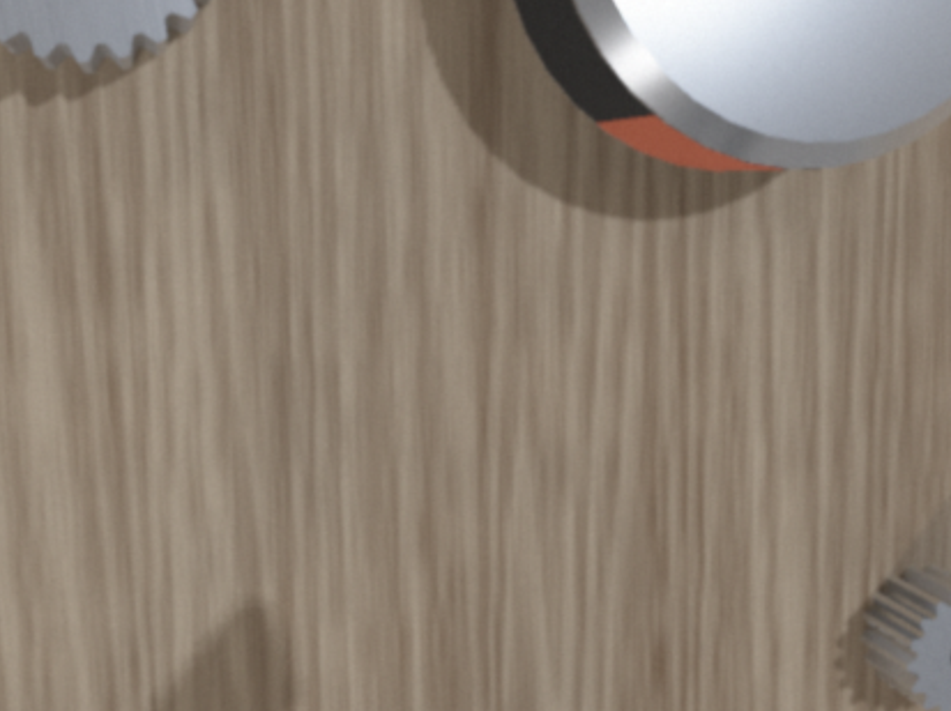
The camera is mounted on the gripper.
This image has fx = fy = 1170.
How big is the sideways gap from the hand to the gear seen at x=942, y=643, and which way?
a) left: 0.087 m b) right: 0.087 m
=> b
How far to the side of the end effector does the point at x=277, y=300 lie?
a) right: 0.034 m b) left: 0.034 m
=> b
Left or right of the claw is the point at x=376, y=666?
a) right b) left
=> b
Would you say the point at x=291, y=153 is left or right of the gripper?
a) left b) right
=> a
In the direction the fingers point, how far is the gear seen at x=942, y=643 ahead of the jaws?
a) 0.103 m b) 0.205 m c) 0.411 m
=> a
From the fingertips, how far forward (along the gripper axis) is the point at x=291, y=153?
a) 0.224 m b) 0.127 m
=> b
